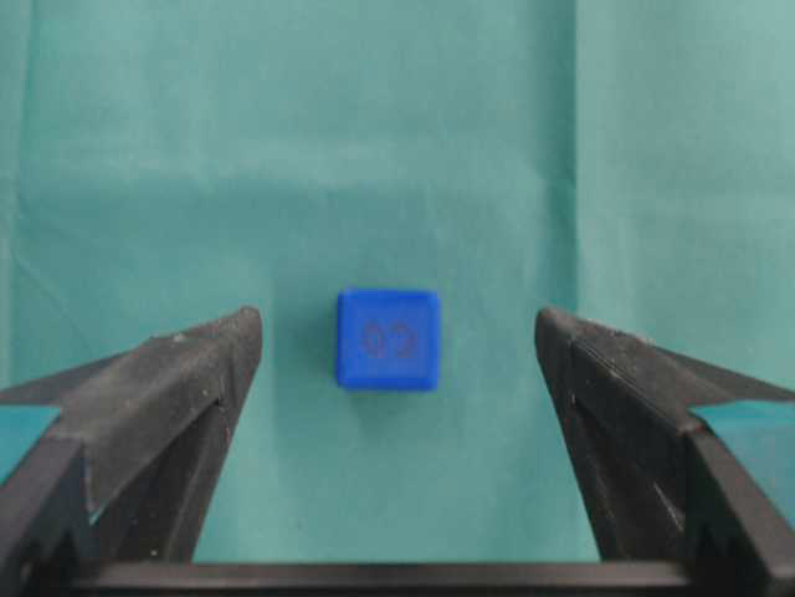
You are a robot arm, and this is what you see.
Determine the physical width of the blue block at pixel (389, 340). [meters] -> 0.039 m
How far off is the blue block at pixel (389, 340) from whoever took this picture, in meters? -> 0.300 m
